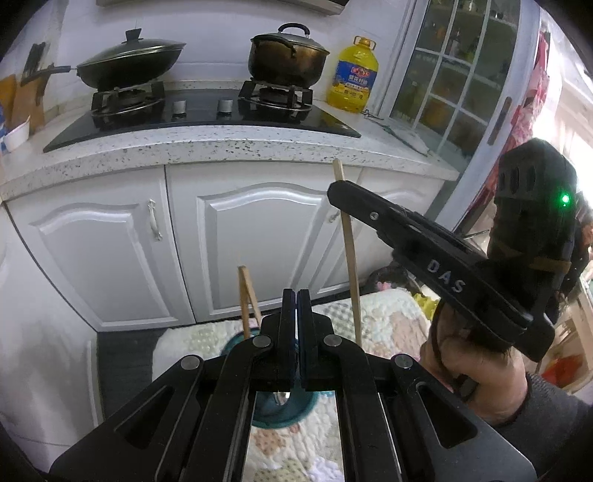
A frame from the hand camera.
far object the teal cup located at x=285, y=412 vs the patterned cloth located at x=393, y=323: patterned cloth
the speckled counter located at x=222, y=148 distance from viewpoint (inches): 13.8
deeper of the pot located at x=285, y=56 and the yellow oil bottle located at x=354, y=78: yellow oil bottle
